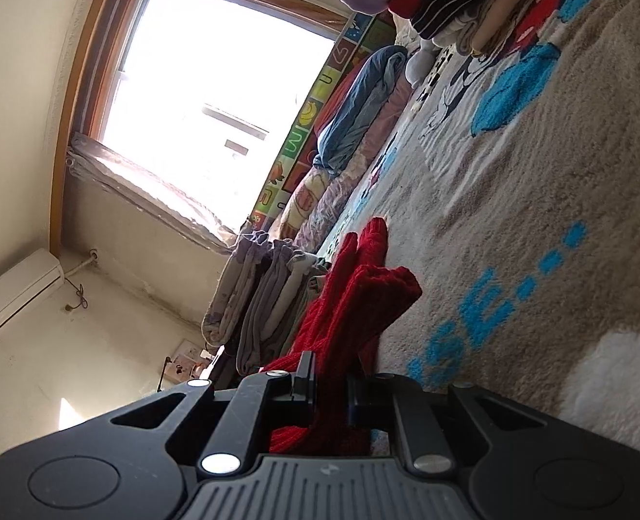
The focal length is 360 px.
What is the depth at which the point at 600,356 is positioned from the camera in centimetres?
6.6

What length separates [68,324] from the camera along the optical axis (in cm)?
202.9

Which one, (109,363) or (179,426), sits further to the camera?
(109,363)

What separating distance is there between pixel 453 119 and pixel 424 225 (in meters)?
0.159

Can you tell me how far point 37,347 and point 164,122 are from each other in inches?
65.87

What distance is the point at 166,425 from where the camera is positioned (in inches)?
2.54

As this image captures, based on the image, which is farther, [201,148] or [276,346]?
[201,148]

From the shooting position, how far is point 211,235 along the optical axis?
198.6cm

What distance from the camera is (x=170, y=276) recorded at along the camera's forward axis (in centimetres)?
241.0

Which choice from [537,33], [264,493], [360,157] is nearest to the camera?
[264,493]

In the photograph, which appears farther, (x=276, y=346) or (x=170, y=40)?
(x=170, y=40)

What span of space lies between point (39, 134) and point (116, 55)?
73.0cm

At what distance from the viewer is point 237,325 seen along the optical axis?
73.0 cm

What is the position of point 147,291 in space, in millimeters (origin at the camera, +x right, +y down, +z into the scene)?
(-1324, 231, 2537)

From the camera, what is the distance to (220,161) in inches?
79.26

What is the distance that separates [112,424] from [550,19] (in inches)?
12.63

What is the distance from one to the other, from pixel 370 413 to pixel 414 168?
0.376m

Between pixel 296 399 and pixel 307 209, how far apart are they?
4.841 ft

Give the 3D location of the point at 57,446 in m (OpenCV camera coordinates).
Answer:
(-0.051, 0.035, 0.049)

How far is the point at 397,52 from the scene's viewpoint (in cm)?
112.0

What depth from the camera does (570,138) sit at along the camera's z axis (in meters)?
0.112

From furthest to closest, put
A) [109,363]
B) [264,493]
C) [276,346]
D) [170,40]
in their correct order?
[109,363] > [170,40] > [276,346] > [264,493]

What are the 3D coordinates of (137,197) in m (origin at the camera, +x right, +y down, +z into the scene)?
(-1.126, -0.392, 2.016)
